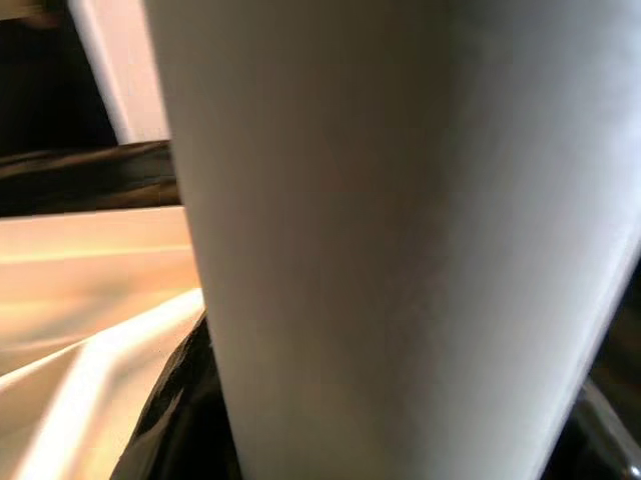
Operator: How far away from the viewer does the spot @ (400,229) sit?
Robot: About 0.047 metres
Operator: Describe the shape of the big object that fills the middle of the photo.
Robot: It has a smooth surface and long, straight sides that get closer together toward the bottom of the photo.
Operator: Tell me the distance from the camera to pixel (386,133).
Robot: About 0.043 metres
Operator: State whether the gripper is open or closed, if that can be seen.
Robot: The photo doesn't show the gripper's jaws clearly enough to tell whether it is open or closed.
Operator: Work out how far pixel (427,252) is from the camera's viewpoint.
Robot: About 0.048 metres
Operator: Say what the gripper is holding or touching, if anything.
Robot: It can't be told for sure, because a large, smooth grey object blocks most of the view and no contact is clearly visible.
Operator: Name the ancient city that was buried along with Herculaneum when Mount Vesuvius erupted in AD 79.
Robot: The city of Pompeii was buried along with Herculaneum.
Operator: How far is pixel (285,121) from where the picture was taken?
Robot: About 0.045 metres
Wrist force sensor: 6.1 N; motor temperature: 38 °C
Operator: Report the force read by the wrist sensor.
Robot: The wrist force sensor reads 6.1 N.
